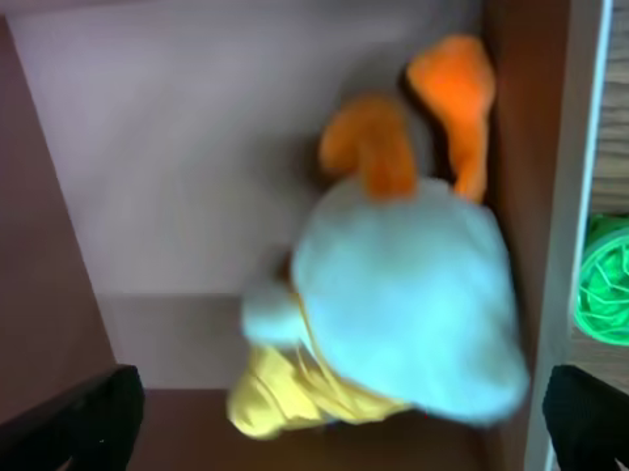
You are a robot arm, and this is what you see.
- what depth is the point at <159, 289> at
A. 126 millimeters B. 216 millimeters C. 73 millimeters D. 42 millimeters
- B
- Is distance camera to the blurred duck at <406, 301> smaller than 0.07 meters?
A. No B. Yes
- A
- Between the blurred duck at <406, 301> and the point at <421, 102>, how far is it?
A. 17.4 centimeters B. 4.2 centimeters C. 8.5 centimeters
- C
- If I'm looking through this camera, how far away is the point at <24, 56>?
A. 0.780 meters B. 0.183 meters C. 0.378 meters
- B
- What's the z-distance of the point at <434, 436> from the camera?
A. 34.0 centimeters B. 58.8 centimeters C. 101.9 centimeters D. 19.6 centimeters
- D
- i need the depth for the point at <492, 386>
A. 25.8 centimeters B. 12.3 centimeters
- B
